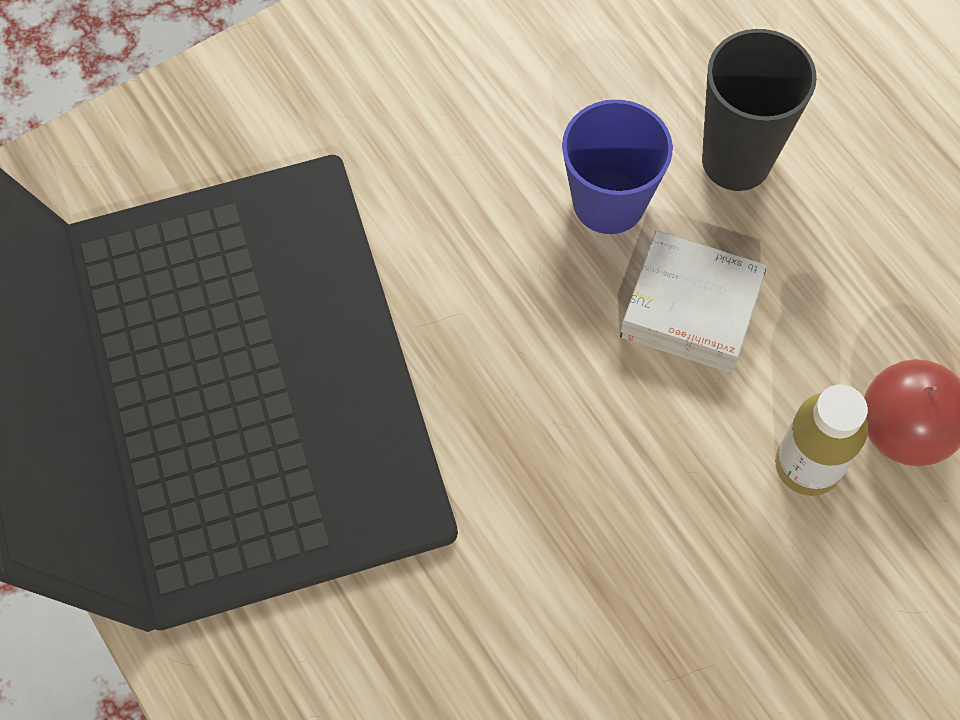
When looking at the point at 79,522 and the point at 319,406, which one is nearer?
the point at 79,522

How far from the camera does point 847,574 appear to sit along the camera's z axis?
961mm

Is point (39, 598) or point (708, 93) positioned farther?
point (39, 598)

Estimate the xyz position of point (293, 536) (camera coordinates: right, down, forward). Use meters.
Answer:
(-0.121, 0.114, 0.960)

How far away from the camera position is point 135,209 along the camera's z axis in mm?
1057

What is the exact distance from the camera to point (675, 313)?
100.5cm

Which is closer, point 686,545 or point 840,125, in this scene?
point 686,545

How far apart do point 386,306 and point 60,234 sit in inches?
9.13

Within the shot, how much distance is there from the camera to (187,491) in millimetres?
973

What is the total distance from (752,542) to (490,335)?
0.23 m

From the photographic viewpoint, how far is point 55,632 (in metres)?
1.67

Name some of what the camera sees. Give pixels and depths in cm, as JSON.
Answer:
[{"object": "cup", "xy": [615, 162], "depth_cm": 106.7}, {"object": "laptop", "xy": [204, 401], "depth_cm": 99.9}]

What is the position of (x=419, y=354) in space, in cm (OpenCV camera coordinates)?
(-4.2, -0.4, 102.4)

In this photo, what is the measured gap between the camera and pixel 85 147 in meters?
1.09

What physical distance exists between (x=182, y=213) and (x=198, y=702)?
344 millimetres

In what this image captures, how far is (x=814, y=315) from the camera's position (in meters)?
1.03

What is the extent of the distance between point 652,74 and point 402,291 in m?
0.26

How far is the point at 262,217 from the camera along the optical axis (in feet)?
3.46
